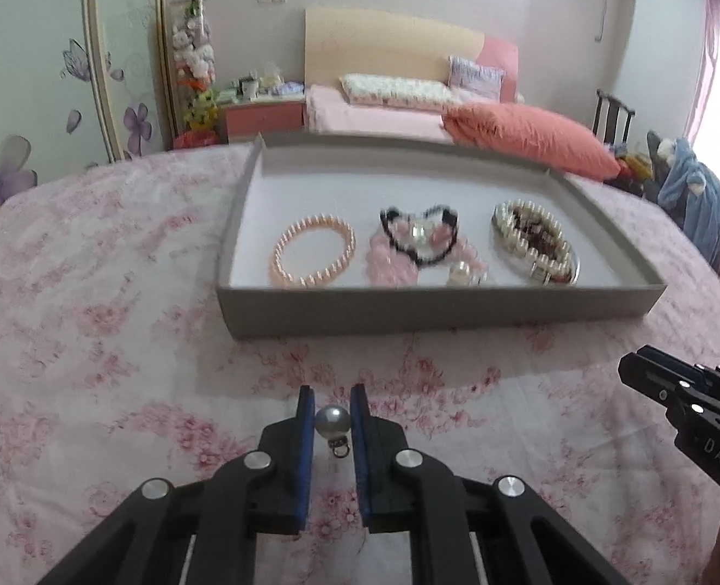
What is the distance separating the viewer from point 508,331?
0.595 ft

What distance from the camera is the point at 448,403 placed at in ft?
0.479

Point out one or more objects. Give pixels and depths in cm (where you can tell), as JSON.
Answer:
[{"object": "pink floral tablecloth", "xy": [62, 313], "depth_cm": 15.2}, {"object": "peach bead bracelet", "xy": [312, 251]}, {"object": "orange pillow", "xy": [524, 134], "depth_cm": 103.4}, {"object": "grey pearl earring", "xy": [332, 420], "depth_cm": 11.1}, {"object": "grey tray", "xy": [443, 313], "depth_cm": 16.3}]

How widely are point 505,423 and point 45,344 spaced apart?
0.864ft

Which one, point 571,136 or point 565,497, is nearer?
point 565,497

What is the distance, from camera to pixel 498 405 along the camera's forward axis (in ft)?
0.482

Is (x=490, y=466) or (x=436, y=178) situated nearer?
(x=490, y=466)

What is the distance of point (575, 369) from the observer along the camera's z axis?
167mm

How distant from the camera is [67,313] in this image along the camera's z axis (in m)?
0.153

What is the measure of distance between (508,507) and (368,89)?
1874mm

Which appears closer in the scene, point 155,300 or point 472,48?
point 155,300

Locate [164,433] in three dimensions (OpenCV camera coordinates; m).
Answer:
(-0.084, 0.061, 0.117)

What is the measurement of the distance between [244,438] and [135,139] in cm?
177.5

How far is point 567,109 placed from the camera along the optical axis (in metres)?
2.144

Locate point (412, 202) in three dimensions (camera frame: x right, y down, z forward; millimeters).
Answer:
(44, -75, 269)

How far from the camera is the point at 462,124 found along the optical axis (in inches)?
51.01

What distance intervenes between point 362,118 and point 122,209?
1.392m

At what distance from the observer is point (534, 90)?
2.026 meters
